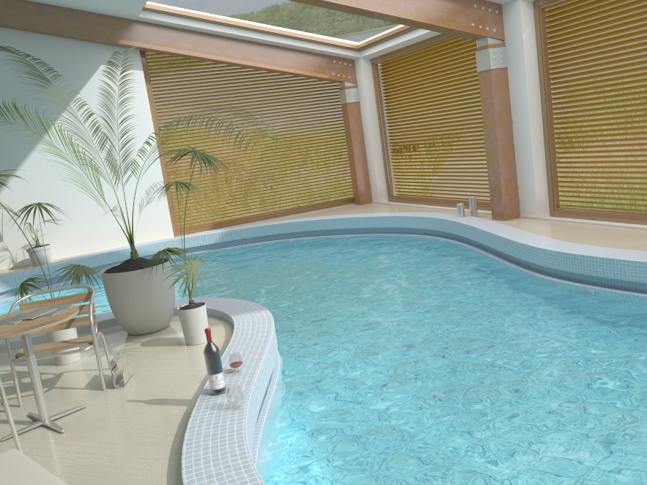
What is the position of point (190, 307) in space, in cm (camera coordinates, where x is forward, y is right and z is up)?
(561, -114, -56)

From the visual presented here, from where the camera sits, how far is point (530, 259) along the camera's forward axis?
290 inches

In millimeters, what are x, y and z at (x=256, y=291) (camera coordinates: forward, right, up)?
(8469, -877, -645)

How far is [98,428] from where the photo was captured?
4.13 metres

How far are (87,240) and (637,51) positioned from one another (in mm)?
9760

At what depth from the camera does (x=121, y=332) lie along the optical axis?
6382mm

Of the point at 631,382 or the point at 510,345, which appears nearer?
the point at 631,382

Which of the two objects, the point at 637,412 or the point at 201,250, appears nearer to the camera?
the point at 637,412

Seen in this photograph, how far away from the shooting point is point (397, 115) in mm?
13518

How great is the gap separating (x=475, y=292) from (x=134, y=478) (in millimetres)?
4450

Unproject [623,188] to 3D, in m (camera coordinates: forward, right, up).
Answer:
(8.38, 3.90, 0.70)

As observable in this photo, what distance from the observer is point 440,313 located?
21.0 feet

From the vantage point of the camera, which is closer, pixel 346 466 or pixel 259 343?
pixel 346 466

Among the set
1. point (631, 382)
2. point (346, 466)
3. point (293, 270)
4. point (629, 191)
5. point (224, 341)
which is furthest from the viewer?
point (629, 191)

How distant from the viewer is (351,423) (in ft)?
14.0

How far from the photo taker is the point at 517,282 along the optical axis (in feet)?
23.3

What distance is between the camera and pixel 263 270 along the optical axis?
9.81 meters

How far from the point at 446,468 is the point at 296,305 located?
13.4 feet

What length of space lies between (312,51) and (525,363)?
9.94 metres

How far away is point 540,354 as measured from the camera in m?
4.96

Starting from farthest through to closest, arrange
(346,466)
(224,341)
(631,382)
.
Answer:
(224,341) > (631,382) > (346,466)

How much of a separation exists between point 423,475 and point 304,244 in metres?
8.30

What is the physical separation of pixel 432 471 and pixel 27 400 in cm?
310
